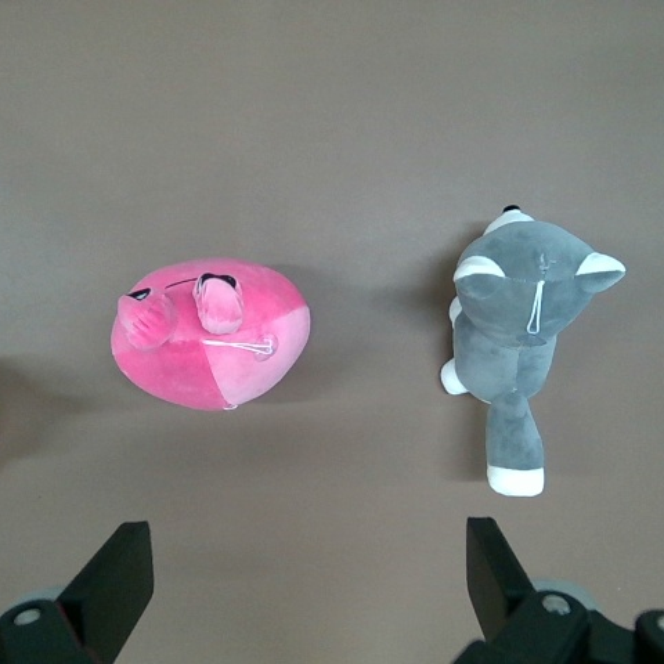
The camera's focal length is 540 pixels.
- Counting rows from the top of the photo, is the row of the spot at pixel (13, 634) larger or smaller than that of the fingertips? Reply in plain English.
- The row number is larger for the spot at pixel (13, 634).
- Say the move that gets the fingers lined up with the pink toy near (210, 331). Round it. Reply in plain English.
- 9 cm to the left and 3 cm up to line up with the pink toy near (210, 331).
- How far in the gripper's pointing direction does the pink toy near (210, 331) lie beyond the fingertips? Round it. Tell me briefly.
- Roughly 27 cm.
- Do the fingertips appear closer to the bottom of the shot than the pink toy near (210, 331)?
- Yes.
